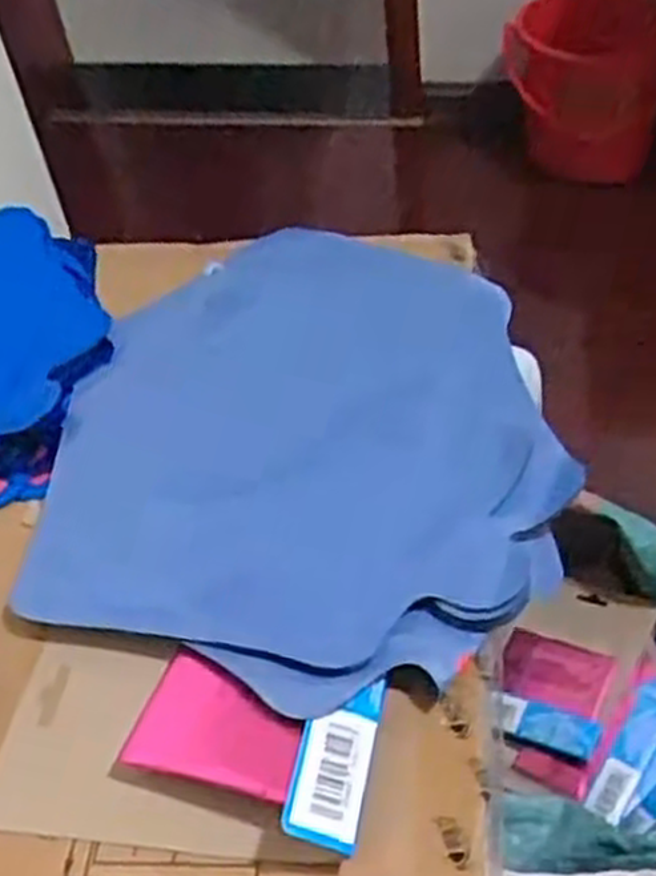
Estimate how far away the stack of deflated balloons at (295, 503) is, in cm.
51.9
